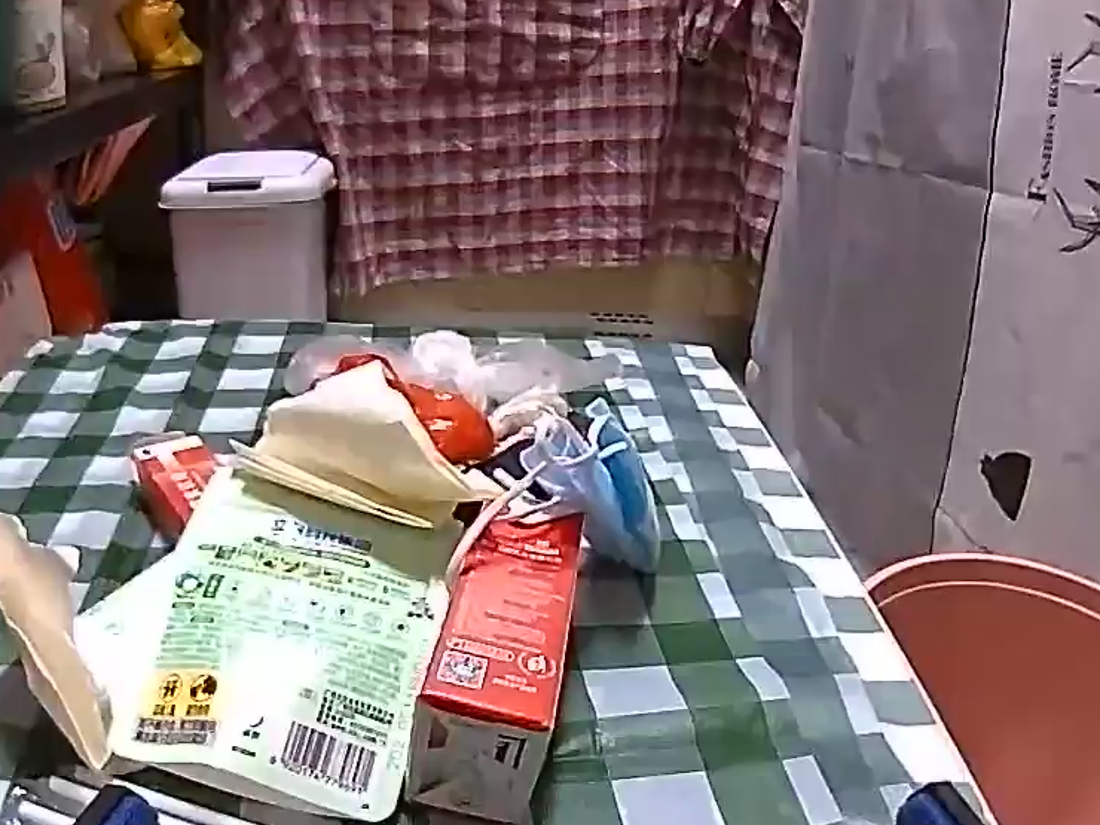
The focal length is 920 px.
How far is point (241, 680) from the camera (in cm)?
27.3
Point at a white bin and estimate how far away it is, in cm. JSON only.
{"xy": [244, 217], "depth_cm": 97.6}
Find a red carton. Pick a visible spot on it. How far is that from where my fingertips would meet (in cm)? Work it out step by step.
Where the fingertips would meet: pixel (529, 769), depth ≈ 13.1 cm
Red carton: pixel (483, 720), depth ≈ 25.5 cm
Ahead = object depth − fingertip depth = 25.5 − 13.1 = 12.4 cm
Right of the fingertips ≈ -1.3 cm
Down from the fingertips ≈ 1.9 cm
Distance = √(ahead² + right² + down²) = √(12.4² + (-1.3)² + 1.9²) = 12.6 cm
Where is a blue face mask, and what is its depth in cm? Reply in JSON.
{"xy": [590, 471], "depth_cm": 34.1}
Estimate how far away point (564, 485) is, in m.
0.343
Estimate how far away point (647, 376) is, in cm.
60.0
